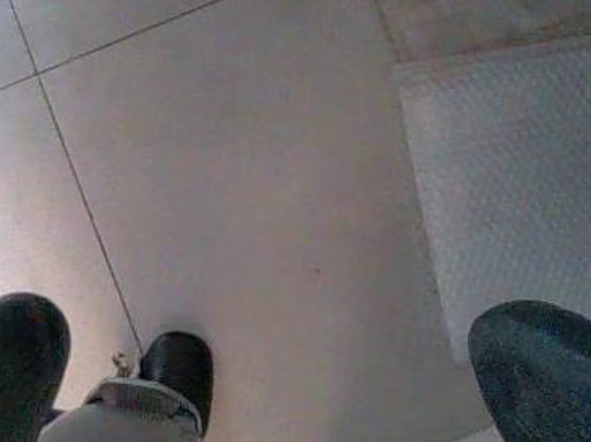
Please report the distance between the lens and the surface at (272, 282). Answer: About 64.0 centimetres.
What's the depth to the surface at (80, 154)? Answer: The surface at (80, 154) sits about 62.5 centimetres away.
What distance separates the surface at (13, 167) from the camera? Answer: 61.7 centimetres or so.
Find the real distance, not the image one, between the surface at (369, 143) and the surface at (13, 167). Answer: Somewhere around 35.0 centimetres.
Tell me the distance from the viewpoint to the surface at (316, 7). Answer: I'd say 66.1 centimetres.
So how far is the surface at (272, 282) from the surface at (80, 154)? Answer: About 22.7 centimetres.
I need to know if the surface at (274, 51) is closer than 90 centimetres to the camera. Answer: yes
